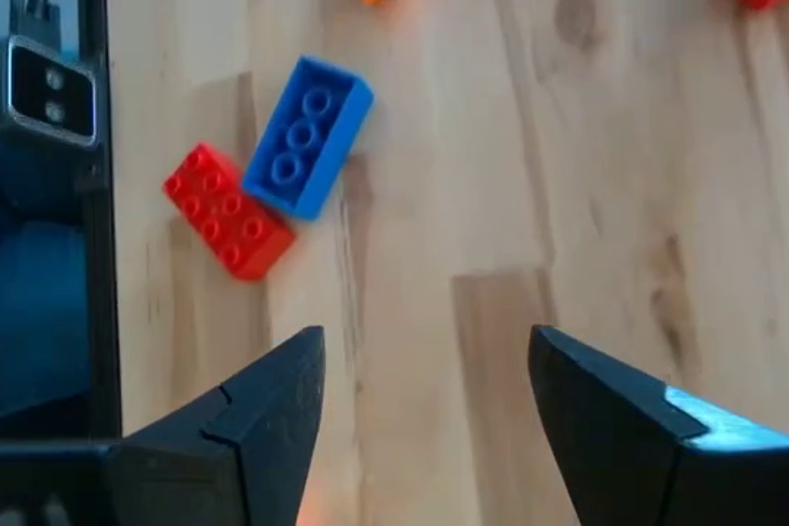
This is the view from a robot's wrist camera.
**how should u move the fingers to reach the red block located at [228, 209] (side, height, depth)
A. 8.3 cm to the left, 0.4 cm up and 11.2 cm forward B. 8.3 cm to the right, 0.4 cm up and 11.2 cm forward**
A.

**L/R offset to the blue block located at [309, 132] from the tips?
A. 4.6 cm to the right B. 4.6 cm to the left**
B.

**How far away along the pointing direction is the blue block located at [309, 132] from the gripper fingertips?
A. 18.3 cm B. 11.8 cm**
B.

